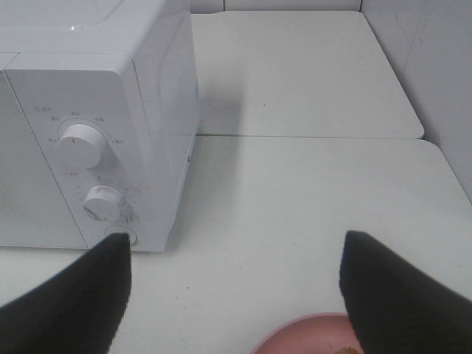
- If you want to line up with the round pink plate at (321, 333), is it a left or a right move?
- Right
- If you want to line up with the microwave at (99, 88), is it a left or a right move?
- Left
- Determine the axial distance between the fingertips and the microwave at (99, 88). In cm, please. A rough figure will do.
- Approx. 20 cm
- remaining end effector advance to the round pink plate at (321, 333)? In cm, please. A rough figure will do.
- Approx. 17 cm
